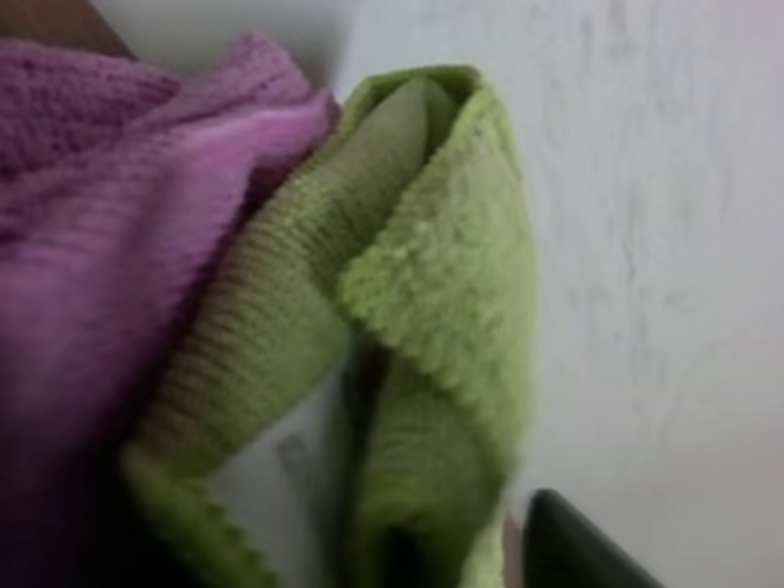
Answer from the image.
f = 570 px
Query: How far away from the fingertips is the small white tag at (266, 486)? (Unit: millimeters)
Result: 33
